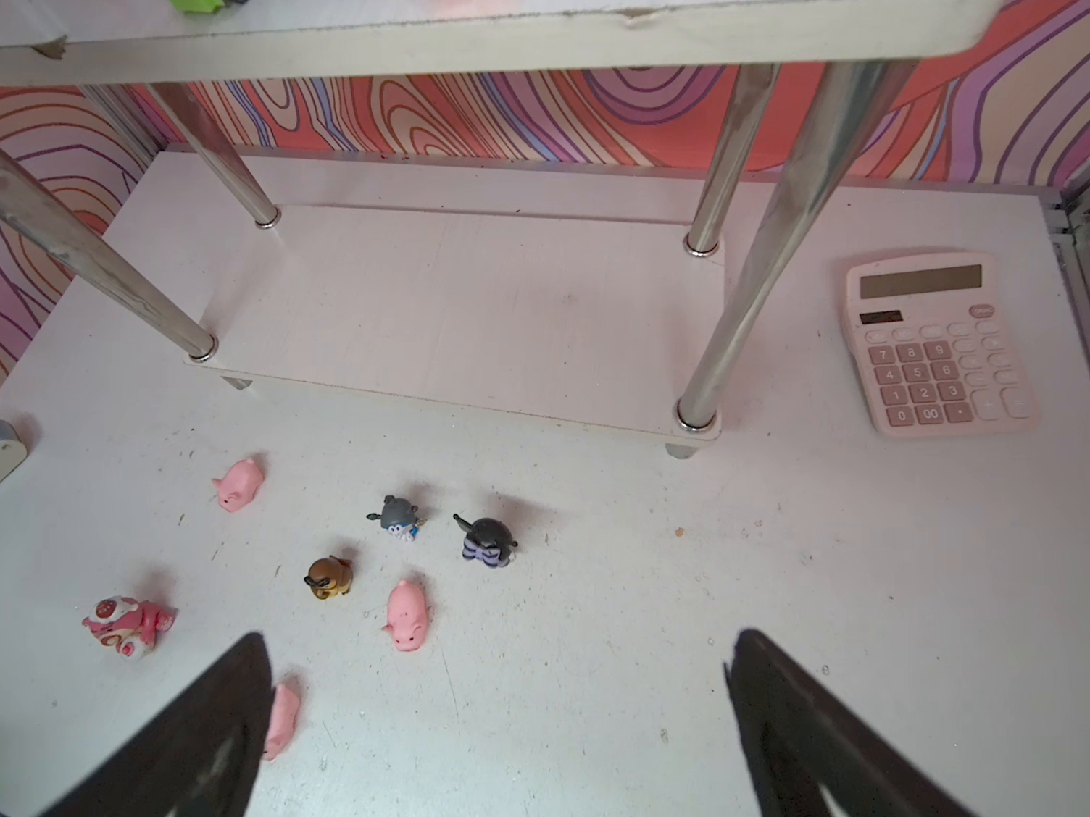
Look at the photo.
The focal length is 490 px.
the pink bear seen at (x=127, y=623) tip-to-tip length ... 5.8 centimetres
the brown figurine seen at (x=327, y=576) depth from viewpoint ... 40.2 centimetres
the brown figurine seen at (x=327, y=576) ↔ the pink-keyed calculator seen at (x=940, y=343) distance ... 55.6 centimetres
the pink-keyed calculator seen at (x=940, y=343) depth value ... 42.3 centimetres
